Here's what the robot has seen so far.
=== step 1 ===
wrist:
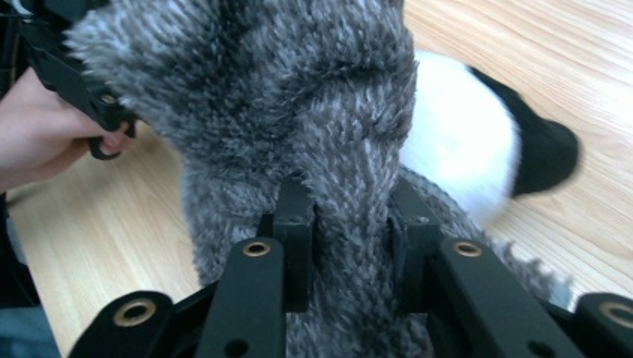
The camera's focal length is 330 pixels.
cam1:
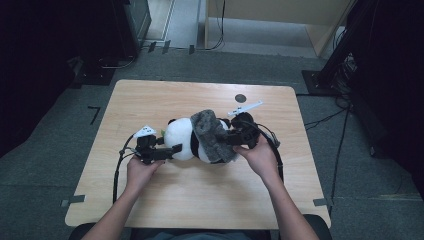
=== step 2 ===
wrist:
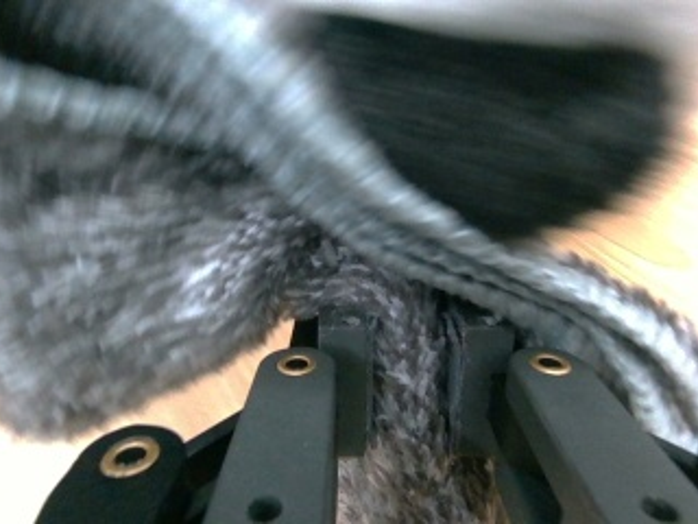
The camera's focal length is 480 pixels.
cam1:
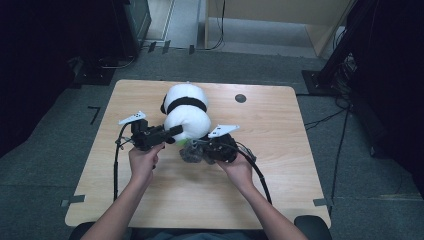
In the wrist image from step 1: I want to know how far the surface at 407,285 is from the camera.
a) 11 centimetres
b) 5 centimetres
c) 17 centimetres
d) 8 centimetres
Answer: d
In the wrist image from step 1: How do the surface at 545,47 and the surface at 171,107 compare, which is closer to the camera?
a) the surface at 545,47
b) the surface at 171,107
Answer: b
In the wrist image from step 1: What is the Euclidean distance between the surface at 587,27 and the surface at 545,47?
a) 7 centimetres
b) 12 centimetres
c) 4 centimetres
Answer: c
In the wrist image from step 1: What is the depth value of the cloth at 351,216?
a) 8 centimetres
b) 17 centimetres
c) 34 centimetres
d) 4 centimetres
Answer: a
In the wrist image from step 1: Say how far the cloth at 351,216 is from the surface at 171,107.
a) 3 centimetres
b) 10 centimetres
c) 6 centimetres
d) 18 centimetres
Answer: c
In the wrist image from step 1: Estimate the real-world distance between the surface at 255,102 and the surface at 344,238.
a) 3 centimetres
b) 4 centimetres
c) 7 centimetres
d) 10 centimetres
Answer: b
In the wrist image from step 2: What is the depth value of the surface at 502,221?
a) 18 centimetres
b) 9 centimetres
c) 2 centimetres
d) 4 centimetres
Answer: b
